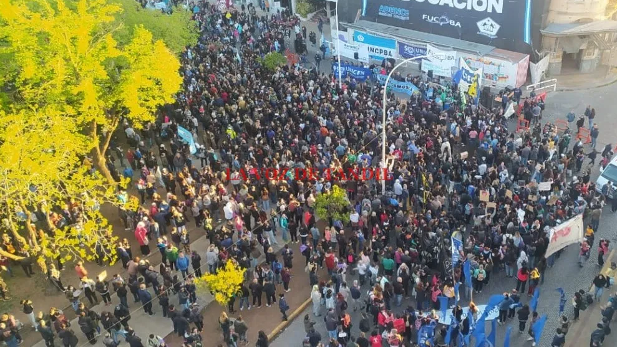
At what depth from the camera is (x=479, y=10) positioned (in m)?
31.2

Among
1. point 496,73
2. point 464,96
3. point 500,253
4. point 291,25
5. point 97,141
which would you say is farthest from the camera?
point 291,25

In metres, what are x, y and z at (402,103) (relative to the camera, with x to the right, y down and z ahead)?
(4.71, -3.49, 26.41)

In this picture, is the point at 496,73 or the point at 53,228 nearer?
the point at 53,228

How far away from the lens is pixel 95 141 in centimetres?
1904

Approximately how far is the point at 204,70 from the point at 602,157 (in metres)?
21.0

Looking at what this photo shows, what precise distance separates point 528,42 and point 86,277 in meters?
26.0

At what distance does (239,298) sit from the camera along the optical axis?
1628cm

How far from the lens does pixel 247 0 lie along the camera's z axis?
159 feet

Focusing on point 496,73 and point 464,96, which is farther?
point 496,73

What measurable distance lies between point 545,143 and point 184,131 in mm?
14666

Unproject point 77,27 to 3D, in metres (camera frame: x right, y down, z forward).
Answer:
(-7.64, -4.82, 17.43)

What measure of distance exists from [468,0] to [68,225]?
2509 centimetres

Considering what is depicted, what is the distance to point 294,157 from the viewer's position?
850 inches

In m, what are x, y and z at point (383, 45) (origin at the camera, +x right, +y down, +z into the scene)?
(4.73, -8.05, 33.11)

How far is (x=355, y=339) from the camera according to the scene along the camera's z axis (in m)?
14.2

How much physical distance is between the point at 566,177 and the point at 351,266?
9940mm

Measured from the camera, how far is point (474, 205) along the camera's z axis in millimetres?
18370

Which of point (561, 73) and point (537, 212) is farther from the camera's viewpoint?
point (561, 73)

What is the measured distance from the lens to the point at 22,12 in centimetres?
1762

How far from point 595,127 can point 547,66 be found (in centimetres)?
934

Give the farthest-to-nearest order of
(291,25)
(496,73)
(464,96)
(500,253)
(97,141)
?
(291,25)
(496,73)
(464,96)
(97,141)
(500,253)

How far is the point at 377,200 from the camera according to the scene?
18.0 meters
